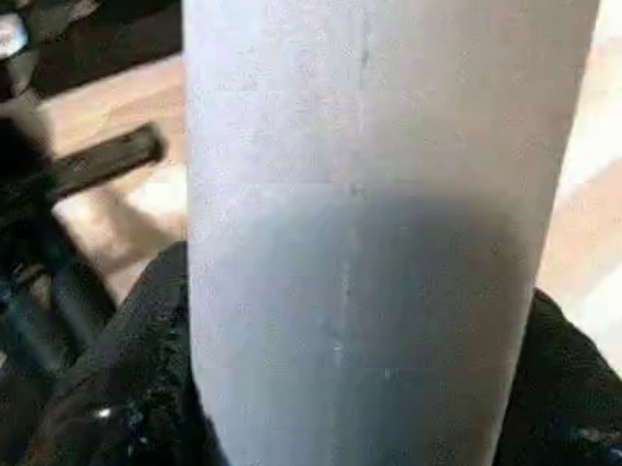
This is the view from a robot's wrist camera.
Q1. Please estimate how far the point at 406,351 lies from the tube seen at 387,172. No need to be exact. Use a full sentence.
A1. The Euclidean distance from the point at 406,351 to the tube seen at 387,172 measures 2 cm.

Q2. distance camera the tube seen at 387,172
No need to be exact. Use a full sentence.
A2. Along the camera's viewing axis, the tube seen at 387,172 is 5 cm out.

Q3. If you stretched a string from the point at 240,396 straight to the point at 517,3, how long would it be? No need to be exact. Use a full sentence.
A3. Measured in 3D, the distance from the point at 240,396 to the point at 517,3 is 5 cm.

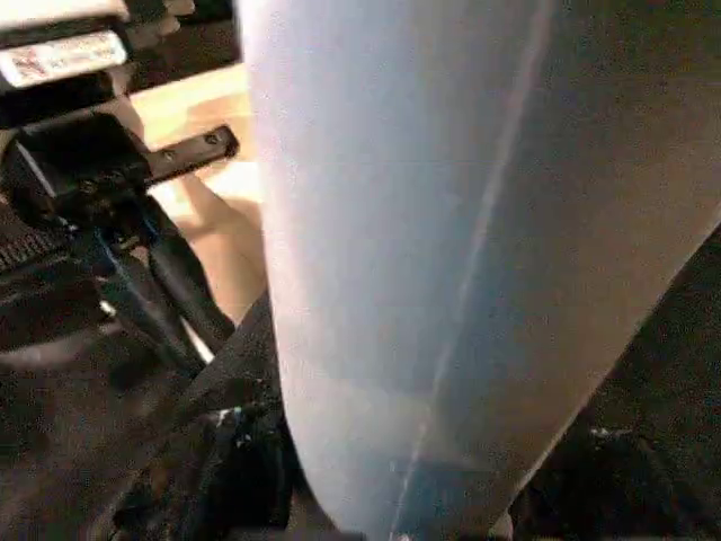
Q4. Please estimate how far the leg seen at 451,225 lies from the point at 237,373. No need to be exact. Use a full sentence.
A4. The Euclidean distance from the leg seen at 451,225 to the point at 237,373 measures 5 cm.

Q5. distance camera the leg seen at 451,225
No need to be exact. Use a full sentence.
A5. Along the camera's viewing axis, the leg seen at 451,225 is 4 cm out.

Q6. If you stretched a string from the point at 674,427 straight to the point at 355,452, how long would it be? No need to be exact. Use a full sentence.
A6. Measured in 3D, the distance from the point at 674,427 to the point at 355,452 is 14 cm.

